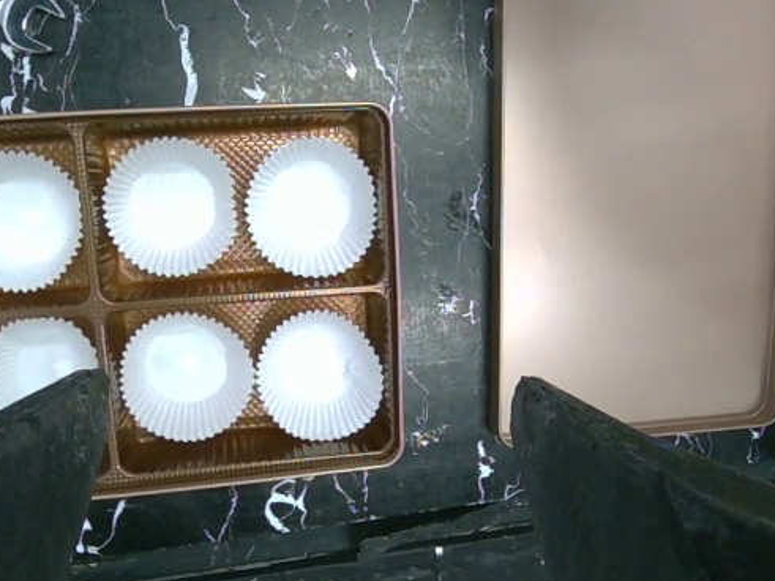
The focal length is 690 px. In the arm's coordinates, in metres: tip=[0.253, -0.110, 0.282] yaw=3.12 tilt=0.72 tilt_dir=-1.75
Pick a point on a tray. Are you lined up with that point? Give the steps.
Tray: pixel (62, 119)
Going straight down, the gripper lands at: (257, 268)
Gap right in the image ≈ -0.095 m
Gap up in the image ≈ 0.079 m
Image right, in the arm's axes = (cos(yaw), sin(yaw)) = (cos(3.12), sin(3.12)) = (-1.000, 0.022)
Image up, in the arm's axes = (-sin(yaw), cos(yaw)) = (-0.022, -1.000)
Move = gap right × image right + gap up × image up = -0.095 × (-1.000, 0.022) + 0.079 × (-0.022, -1.000) = (0.093, -0.081) m
Target = tip + move = (0.253, -0.110) + (0.093, -0.081) = (0.346, -0.191) m
Distance to move = √(0.093² + (-0.081)²) = 0.123 m
Lined up (within 0.02 m)? 0.123 ≥ 0.02, so no
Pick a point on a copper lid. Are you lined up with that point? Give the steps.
Copper lid: pixel (655, 174)
Going straight down, the gripper lands at: (257, 268)
Gap right in the image ≈ 0.253 m
Gap up in the image ≈ 0.054 m
Image right, in the arm's axes = (cos(yaw), sin(yaw)) = (cos(3.12), sin(3.12)) = (-1.000, 0.022)
Image up, in the arm's axes = (-sin(yaw), cos(yaw)) = (-0.022, -1.000)
Move = gap right × image right + gap up × image up = 0.253 × (-1.000, 0.022) + 0.054 × (-0.022, -1.000) = (-0.254, -0.048) m
Target = tip + move = (0.253, -0.110) + (-0.254, -0.048) = (-0.001, -0.158) m
Distance to move = √((-0.254)² + (-0.048)²) = 0.258 m
Lined up (within 0.02 m)? 0.258 ≥ 0.02, so no
